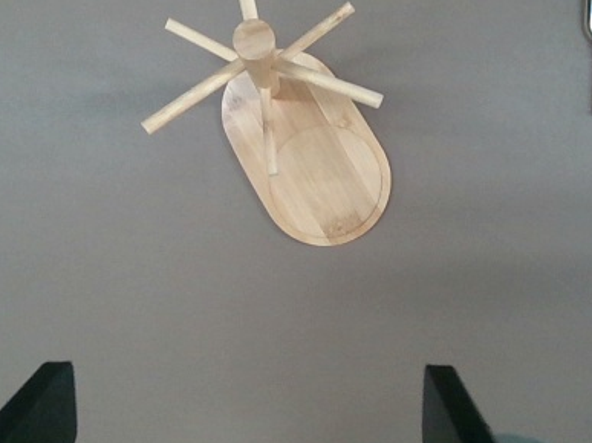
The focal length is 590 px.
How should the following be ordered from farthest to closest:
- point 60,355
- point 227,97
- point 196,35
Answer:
point 60,355 > point 227,97 > point 196,35

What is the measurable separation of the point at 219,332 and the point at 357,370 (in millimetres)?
157

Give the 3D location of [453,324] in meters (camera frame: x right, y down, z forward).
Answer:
(0.172, 0.112, 0.661)

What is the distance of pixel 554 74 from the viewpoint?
627mm

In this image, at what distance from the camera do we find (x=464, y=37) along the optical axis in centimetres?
62.0

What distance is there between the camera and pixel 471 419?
4.99 inches

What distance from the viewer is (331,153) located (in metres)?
0.625

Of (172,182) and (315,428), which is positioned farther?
(315,428)

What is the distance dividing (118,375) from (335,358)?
23.9 centimetres

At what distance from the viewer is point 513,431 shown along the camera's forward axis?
2.230ft

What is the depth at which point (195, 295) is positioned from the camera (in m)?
0.651

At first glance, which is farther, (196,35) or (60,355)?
(60,355)

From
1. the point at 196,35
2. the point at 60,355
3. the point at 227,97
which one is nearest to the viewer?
the point at 196,35

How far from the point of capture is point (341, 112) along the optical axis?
619 mm

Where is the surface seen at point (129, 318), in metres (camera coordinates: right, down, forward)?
(-0.182, 0.105, 0.653)

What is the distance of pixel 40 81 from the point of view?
0.615 m

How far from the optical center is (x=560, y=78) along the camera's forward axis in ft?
2.061

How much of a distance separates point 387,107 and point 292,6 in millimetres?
147

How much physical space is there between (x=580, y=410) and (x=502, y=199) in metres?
0.254

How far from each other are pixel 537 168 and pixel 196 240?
37.6 cm

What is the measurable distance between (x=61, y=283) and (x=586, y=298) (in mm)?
573

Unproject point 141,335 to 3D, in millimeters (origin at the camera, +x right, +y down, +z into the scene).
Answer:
(-169, 123, 656)
